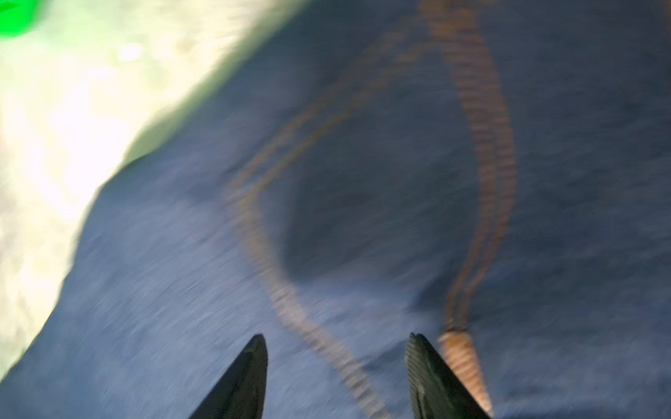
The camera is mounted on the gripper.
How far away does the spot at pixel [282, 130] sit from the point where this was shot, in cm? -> Its depth is about 9.6 centimeters.
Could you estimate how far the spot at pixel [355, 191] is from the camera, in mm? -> Approximately 95 millimeters.
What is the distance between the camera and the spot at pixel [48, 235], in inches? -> The spot at pixel [48, 235] sits about 8.7 inches away.
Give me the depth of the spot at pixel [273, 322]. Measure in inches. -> 5.3 inches, roughly.
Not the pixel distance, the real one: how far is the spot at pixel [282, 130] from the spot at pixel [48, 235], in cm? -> Somewhere around 25.7 centimeters.
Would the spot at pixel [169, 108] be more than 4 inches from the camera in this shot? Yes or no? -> yes
